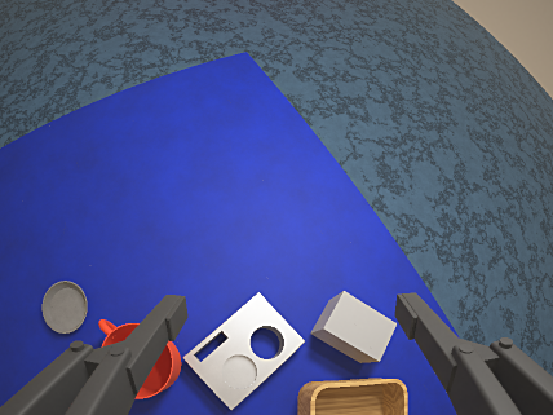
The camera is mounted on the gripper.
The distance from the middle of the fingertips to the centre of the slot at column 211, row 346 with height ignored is 3.8 centimeters.
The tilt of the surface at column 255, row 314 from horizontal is 0°.
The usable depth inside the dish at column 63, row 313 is 1.2 centimeters.
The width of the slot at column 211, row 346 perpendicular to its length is 1.3 centimeters.
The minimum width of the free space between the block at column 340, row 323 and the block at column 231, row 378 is 2.2 centimeters.
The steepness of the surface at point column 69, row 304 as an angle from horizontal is 0°.
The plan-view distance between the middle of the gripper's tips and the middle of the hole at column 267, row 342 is 3.6 centimeters.
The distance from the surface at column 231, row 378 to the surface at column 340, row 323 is 15.9 centimeters.
